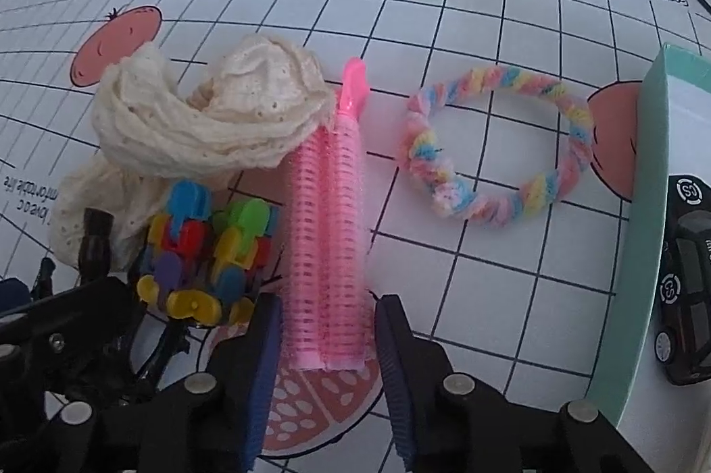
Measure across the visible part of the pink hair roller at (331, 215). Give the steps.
Actual span ≈ 2.2 cm
Edges: (288, 215), (362, 215)
Apparent span = 362 - 288 = 74 px
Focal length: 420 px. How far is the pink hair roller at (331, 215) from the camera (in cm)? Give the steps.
Distance from the camera = focal length × actual span / apparent span = 420 × 2.2 / 74 = 12.5 cm
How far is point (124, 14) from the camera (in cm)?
23.8
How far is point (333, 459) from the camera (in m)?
0.115
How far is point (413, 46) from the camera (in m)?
0.174
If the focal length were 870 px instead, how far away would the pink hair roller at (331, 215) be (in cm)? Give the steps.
Distance from the camera = focal length × actual span / apparent span = 870 × 2.2 / 74 = 25.9 cm
